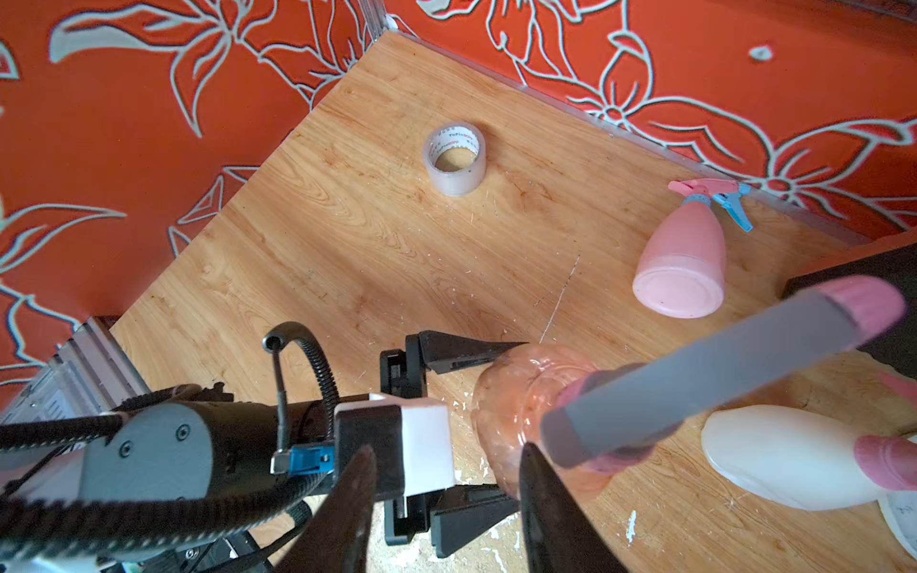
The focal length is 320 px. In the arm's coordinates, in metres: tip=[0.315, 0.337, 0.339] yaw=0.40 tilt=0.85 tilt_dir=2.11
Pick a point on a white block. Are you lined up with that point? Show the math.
White block: at (426, 446)
Going straight down, the gripper lands at: (492, 428)
Error right in the image ≈ -0.017 m
Error up in the image ≈ 0.002 m
Image right, in the arm's axes = (cos(yaw), sin(yaw)) = (cos(0.40), sin(0.40)) = (0.921, 0.389)
Image up, in the arm's axes = (-sin(yaw), cos(yaw)) = (-0.389, 0.921)
Move = error right × image right + error up × image up = -0.017 × (0.921, 0.389) + 0.002 × (-0.389, 0.921) = (-0.016, -0.005) m
New position = tip + move = (0.315, 0.337) + (-0.016, -0.005) = (0.299, 0.332) m
Length of the move = √((-0.016)² + (-0.005)²) = 0.017 m
Lined up (within 0.02 m)? 0.017 < 0.02, so yes
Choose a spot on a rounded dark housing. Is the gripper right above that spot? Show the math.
Rounded dark housing: at (164, 446)
Going straight down, the gripper lands at: (492, 428)
Error right in the image ≈ -0.138 m
Error up in the image ≈ 0.000 m
Image right, in the arm's axes = (cos(yaw), sin(yaw)) = (cos(0.40), sin(0.40)) = (0.921, 0.389)
Image up, in the arm's axes = (-sin(yaw), cos(yaw)) = (-0.389, 0.921)
Move = error right × image right + error up × image up = -0.138 × (0.921, 0.389) + 0.000 × (-0.389, 0.921) = (-0.127, -0.054) m
New position = tip + move = (0.315, 0.337) + (-0.127, -0.054) = (0.188, 0.283) m
Length of the move = √((-0.127)² + (-0.054)²) = 0.138 m
Lined up (within 0.02 m)? 0.138 ≥ 0.02, so no
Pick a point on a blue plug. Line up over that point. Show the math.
Blue plug: at (308, 459)
Going straight down, the gripper lands at: (492, 428)
Error right in the image ≈ -0.065 m
Error up in the image ≈ -0.004 m
Image right, in the arm's axes = (cos(yaw), sin(yaw)) = (cos(0.40), sin(0.40)) = (0.921, 0.389)
Image up, in the arm's axes = (-sin(yaw), cos(yaw)) = (-0.389, 0.921)
Move = error right × image right + error up × image up = -0.065 × (0.921, 0.389) + (-0.004) × (-0.389, 0.921) = (-0.058, -0.029) m
New position = tip + move = (0.315, 0.337) + (-0.058, -0.029) = (0.257, 0.308) m
Length of the move = √((-0.058)² + (-0.029)²) = 0.065 m
Lined up already (within 0.02 m)? 0.065 ≥ 0.02, so no
